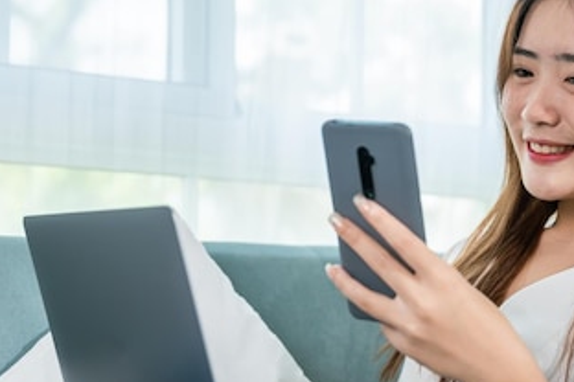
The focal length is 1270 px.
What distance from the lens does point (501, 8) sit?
2834 millimetres

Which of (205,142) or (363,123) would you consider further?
(205,142)

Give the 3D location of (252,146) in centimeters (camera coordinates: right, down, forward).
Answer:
(-7, -9, 252)

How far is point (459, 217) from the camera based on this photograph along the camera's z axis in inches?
109

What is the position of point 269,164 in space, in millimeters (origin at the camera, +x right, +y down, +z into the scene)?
(-35, -53, 2541)

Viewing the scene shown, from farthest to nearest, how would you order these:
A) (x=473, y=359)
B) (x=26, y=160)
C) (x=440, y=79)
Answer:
(x=440, y=79)
(x=26, y=160)
(x=473, y=359)

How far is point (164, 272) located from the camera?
41.6 inches

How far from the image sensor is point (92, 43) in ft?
7.73

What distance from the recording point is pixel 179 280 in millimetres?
1035

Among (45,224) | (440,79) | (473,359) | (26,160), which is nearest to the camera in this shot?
(473,359)

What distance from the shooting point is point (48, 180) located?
233 centimetres

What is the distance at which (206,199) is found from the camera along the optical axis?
98.0 inches

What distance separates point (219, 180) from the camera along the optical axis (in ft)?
8.21

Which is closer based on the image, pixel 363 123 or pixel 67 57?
pixel 363 123

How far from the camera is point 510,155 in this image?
5.31ft

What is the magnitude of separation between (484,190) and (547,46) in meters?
1.38

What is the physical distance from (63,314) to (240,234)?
1.21 metres

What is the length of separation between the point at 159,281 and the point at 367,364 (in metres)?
0.99

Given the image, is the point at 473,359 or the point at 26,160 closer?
the point at 473,359

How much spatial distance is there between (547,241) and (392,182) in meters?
0.54

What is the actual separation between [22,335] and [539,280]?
0.75 metres

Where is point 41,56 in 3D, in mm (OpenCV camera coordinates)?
(-442, -243, 2304)

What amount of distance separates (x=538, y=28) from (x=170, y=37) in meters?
1.11
